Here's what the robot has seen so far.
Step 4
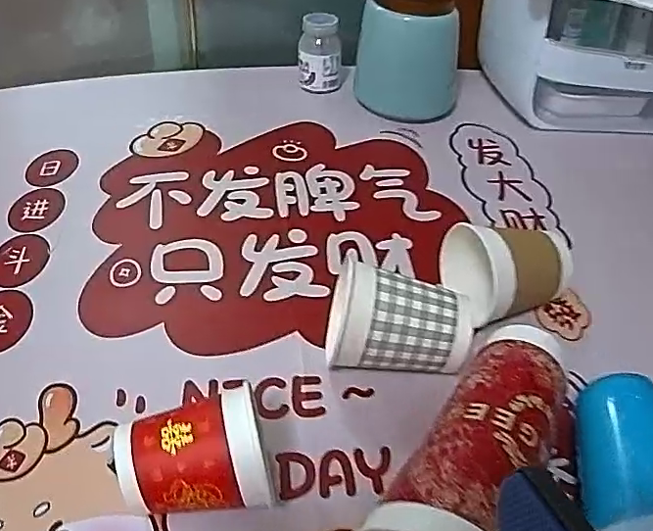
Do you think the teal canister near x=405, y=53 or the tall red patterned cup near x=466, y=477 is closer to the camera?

tall red patterned cup

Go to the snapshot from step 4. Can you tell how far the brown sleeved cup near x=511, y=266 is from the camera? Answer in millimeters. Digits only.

407

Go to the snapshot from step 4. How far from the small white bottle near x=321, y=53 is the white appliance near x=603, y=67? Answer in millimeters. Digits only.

319

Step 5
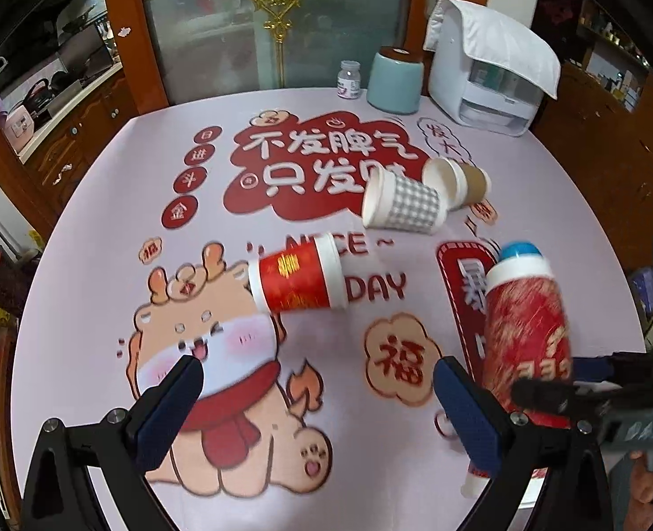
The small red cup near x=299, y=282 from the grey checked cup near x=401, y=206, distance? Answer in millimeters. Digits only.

143

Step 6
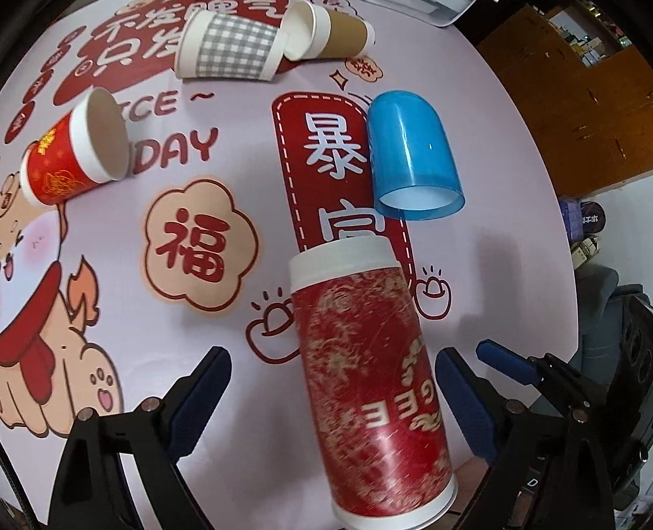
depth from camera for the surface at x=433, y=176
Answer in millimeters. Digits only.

162

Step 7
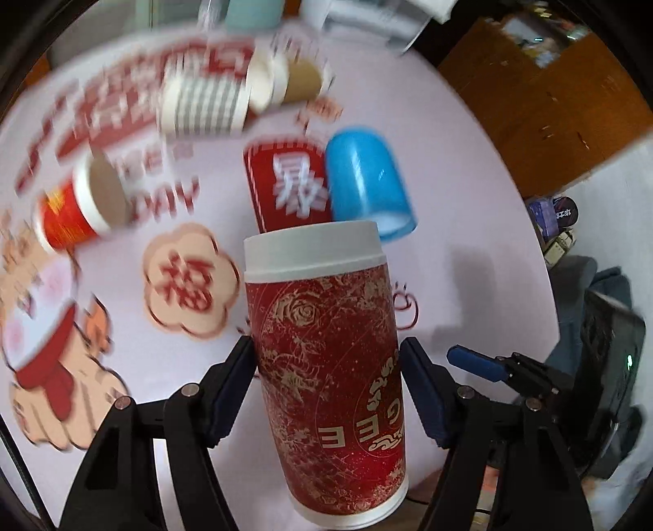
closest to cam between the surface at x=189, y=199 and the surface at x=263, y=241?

surface at x=263, y=241

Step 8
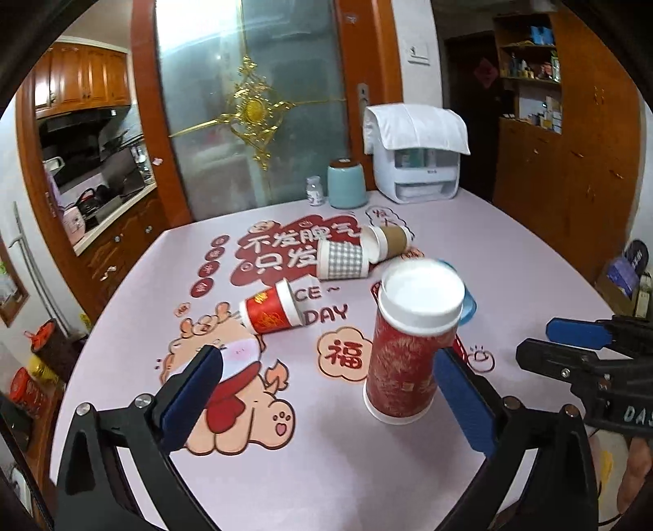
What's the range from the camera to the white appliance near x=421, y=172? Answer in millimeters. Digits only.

643

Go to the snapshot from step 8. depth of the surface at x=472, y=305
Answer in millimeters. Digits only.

313

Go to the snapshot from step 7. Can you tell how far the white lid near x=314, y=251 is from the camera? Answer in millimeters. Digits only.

94

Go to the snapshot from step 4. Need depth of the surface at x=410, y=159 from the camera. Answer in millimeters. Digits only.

597

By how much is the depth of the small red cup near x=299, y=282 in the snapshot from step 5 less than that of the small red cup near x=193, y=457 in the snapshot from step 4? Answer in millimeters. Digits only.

66

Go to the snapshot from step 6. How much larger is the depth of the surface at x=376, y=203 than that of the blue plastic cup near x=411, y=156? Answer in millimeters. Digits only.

30

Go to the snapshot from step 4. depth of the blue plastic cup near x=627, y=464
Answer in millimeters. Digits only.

303

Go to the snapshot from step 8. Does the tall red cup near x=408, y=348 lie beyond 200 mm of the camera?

nope

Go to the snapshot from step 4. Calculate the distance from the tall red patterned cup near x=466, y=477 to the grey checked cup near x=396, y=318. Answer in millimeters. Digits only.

123

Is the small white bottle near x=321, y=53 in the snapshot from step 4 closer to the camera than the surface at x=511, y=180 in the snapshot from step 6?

nope

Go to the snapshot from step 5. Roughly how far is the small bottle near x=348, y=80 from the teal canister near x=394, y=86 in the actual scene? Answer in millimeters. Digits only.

106

